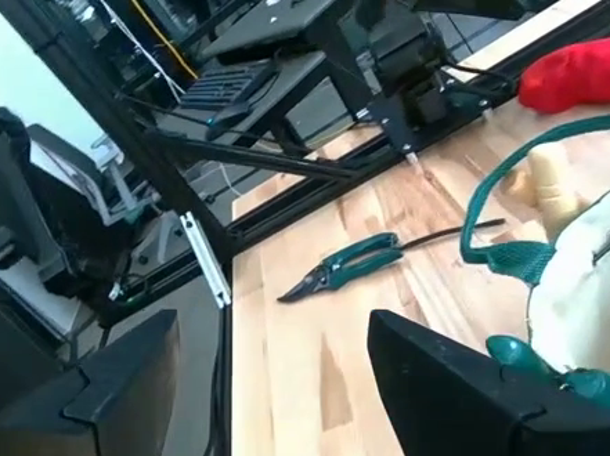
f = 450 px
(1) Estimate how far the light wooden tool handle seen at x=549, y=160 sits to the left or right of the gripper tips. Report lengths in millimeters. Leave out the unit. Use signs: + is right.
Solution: 146
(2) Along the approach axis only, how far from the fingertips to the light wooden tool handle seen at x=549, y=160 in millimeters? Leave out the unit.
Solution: 132
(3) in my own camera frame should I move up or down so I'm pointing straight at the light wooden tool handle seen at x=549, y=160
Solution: up
